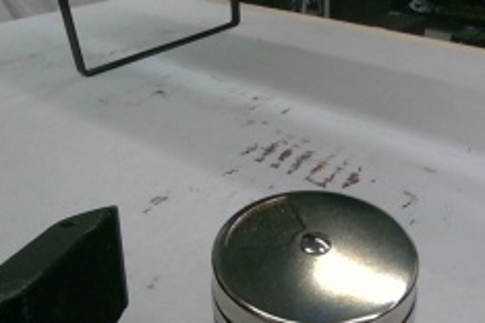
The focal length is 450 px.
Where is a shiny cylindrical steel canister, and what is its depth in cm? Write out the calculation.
Location: (314, 255)
Edge pixels: (216, 320), (411, 320)
Apparent span = 411 - 216 = 195 px
Real span ≈ 3.7 cm
Depth = focal length × real span / apparent span = 450 × 3.7 / 195 = 8.5 cm
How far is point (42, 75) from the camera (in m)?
0.378
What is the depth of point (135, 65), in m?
0.398
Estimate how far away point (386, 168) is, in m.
0.260
